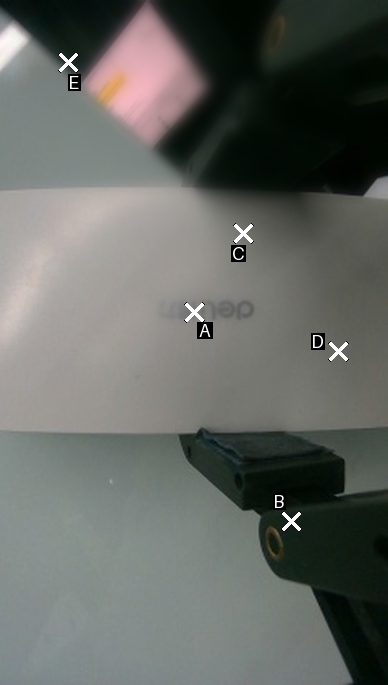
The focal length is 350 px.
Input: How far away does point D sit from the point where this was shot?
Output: around 9.3 centimeters
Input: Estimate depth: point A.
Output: around 9.2 centimeters
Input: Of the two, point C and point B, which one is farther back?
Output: point C
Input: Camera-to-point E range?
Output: around 172.5 centimeters
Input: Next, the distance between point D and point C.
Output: around 4.0 centimeters
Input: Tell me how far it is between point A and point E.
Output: around 223.4 centimeters
